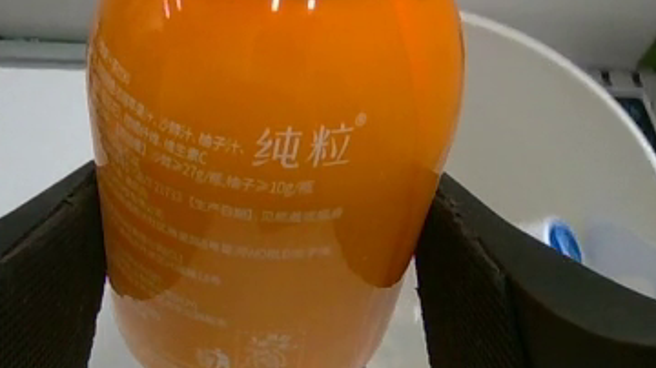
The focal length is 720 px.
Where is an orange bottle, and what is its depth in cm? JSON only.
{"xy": [272, 108], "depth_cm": 9.1}
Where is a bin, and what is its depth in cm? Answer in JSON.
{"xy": [567, 144], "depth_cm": 31.1}
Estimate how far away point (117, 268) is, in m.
0.12
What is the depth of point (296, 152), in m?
0.09
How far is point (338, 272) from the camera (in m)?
0.11
